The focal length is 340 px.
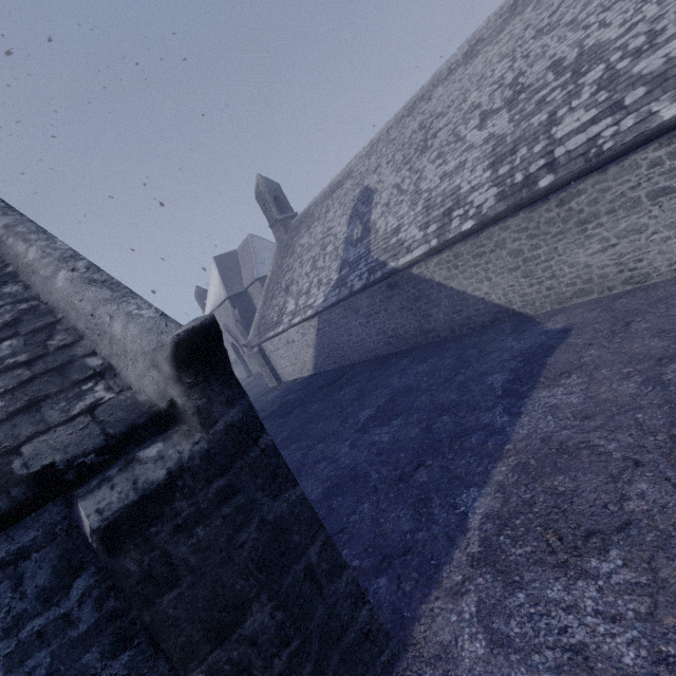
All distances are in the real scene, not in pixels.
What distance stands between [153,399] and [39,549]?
41.5 inches

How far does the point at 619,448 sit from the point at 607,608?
1.87 m

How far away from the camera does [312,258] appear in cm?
1806

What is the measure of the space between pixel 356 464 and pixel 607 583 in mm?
4264

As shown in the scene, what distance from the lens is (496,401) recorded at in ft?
19.7

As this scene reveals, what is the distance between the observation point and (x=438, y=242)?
9.99 m

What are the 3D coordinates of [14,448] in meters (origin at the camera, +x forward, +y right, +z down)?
(2.16, -2.07, 0.71)

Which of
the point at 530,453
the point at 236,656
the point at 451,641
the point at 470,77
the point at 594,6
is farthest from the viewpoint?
the point at 470,77

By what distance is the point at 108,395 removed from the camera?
254 centimetres

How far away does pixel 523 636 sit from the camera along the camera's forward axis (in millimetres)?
2609

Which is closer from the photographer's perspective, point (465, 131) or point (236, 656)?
point (236, 656)

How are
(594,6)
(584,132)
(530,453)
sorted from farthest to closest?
(594,6), (584,132), (530,453)

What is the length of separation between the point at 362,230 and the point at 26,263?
39.5ft

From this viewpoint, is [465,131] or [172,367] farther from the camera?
[465,131]

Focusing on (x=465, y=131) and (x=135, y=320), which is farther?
(x=465, y=131)

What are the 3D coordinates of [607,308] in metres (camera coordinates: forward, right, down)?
(7.20, 5.75, -0.62)

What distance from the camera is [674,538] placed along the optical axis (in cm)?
270

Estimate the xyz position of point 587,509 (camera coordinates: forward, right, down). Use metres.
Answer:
(3.29, 2.43, 1.67)

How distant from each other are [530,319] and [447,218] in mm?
3772

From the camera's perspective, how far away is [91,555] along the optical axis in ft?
7.23

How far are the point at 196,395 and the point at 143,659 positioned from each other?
1.75m

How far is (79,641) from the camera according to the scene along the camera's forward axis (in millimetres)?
2086

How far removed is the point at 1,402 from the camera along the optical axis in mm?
2449
